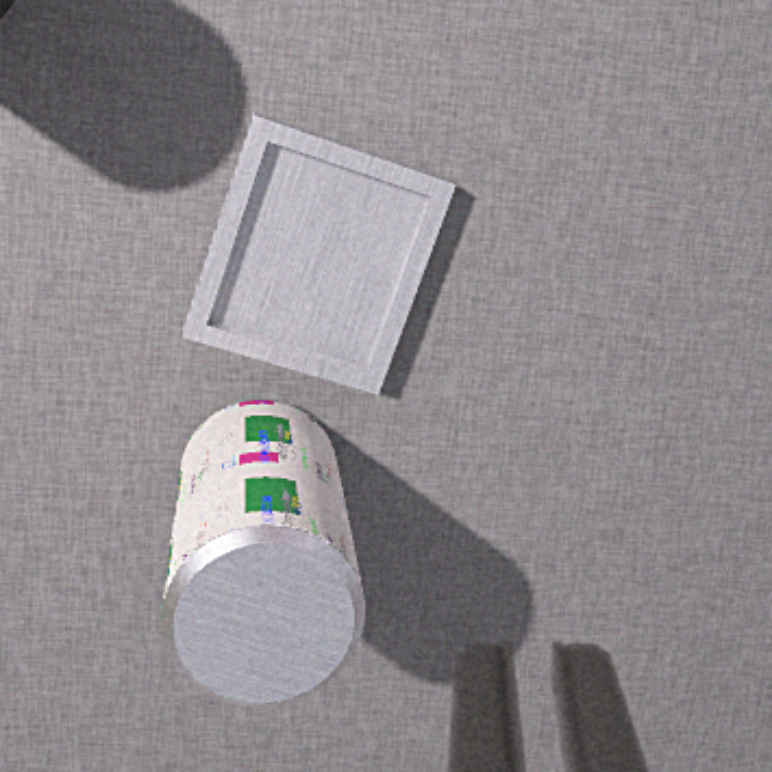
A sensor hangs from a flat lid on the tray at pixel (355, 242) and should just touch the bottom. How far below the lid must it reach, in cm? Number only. 0.8
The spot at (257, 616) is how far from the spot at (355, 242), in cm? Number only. 15.6
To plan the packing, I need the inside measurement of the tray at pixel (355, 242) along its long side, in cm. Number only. 7.7
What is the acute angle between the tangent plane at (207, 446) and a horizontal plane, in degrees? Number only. 90
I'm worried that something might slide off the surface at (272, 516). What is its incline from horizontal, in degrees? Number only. 89
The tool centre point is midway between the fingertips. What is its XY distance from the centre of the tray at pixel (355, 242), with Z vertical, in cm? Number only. 3.8
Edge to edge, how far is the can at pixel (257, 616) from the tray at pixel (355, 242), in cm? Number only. 1.8
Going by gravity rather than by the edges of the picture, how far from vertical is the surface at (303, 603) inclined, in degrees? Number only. 90
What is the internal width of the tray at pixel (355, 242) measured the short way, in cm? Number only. 6.8
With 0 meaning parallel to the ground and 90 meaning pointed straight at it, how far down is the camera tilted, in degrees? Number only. 69
